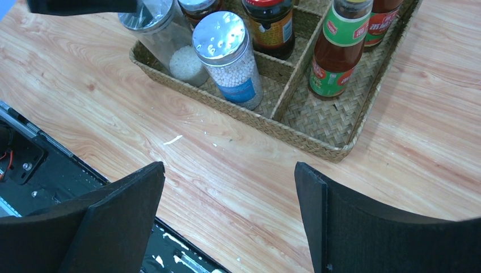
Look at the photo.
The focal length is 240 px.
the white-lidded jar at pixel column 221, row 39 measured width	2.1 inches
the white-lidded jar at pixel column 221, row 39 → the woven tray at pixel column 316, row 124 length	7.4 inches
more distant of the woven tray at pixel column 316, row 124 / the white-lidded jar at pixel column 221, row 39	the woven tray
